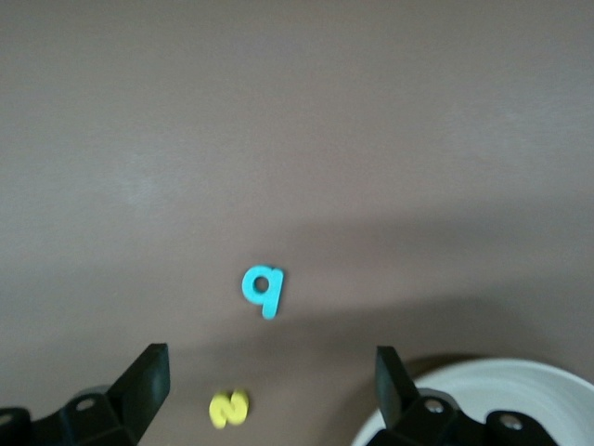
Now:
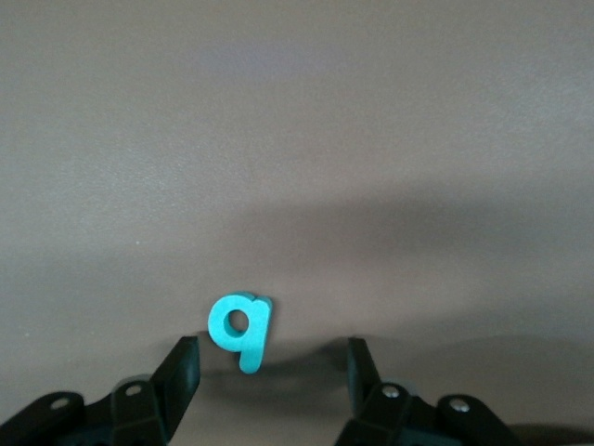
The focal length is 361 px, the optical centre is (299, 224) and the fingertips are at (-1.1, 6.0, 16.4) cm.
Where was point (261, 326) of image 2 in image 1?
[277, 287]
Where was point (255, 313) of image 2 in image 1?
[273, 278]
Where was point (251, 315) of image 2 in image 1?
[270, 280]
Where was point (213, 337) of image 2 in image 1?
[244, 294]
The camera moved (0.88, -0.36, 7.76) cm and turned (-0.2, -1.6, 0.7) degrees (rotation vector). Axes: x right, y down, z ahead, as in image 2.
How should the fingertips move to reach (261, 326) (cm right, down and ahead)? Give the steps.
Same point in image 1: (277, 287)
Lens distortion: small
Without the rotation = (277, 287) rotated by (0.2, 1.6, -0.7) degrees = (288, 286)
Parallax in y = 286 − 326 = -40 px
Pixels from centre = 286 − 224 = 62 px
Depth = (focal length × move down − pixels from centre × move ahead) ÷ parallax = (361 × (-0.36) − 62 × 7.76) ÷ (-40) = (-129.96 − 481.12) ÷ (-40) = -611.08 ÷ (-40) = 15.3 cm
Right of the camera = (x − centre x) × depth ÷ focal length = (261 − 299) × 15.3 ÷ 361 = -1.6 cm
Down from the camera = (y − centre y) × depth ÷ focal length = (326 − 224) × 15.3 ÷ 361 = 4.3 cm
Offset = (right, down, depth) − fingertips = (-1.6, 4.3, 15.3) − (-1.1, 6.0, 16.4) = (-0.5, -1.7, -1.1) cm
Between the fingers? maybe
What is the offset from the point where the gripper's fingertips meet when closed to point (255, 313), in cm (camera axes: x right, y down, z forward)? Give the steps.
Same point in image 1: (273, 278)
Lens distortion: small
Without the rotation = (273, 278) rotated by (0.2, 1.6, -0.7) degrees = (284, 277)
Parallax in y = 277 − 313 = -36 px
Pixels from centre = 277 − 224 = 53 px
Depth = (focal length × move down − pixels from centre × move ahead) ÷ parallax = (361 × (-0.36) − 53 × 7.76) ÷ (-36) = (-129.96 − 411.28) ÷ (-36) = -541.24 ÷ (-36) = 15.0 cm
Right of the camera = (x − centre x) × depth ÷ focal length = (255 − 299) × 15.0 ÷ 361 = -1.8 cm
Down from the camera = (y − centre y) × depth ÷ focal length = (313 − 224) × 15.0 ÷ 361 = 3.7 cm
Offset = (right, down, depth) − fingertips = (-1.8, 3.7, 15.0) − (-1.1, 6.0, 16.4) = (-0.7, -2.3, -1.4) cm
Between the fingers? no
